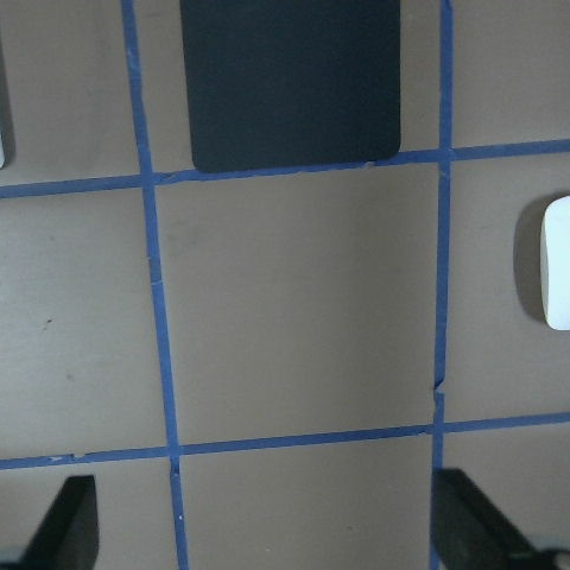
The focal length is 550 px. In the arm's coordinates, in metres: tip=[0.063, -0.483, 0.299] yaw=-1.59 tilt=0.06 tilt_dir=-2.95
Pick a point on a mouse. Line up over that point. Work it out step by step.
Mouse: at (569, 225)
Spot straight below the gripper: (229, 291)
Gap right in the image ≈ 0.269 m
Gap up in the image ≈ 0.050 m
Image right, in the arm's axes = (cos(yaw), sin(yaw)) = (cos(-1.59), sin(-1.59)) = (-0.019, -1.000)
Image up, in the arm's axes = (-sin(yaw), cos(yaw)) = (1.000, -0.019)
Move = gap right * image right + gap up * image up = 0.269 * (-0.019, -1.000) + 0.050 * (1.000, -0.019) = (0.045, -0.270) m
Goal = tip + move = (0.063, -0.483) + (0.045, -0.270) = (0.108, -0.753) m
Length of the move = sqrt(0.045^2 + (-0.270)^2) = 0.274 m
Lined up before the move (within 0.02 m)? 0.274 >= 0.02, so no
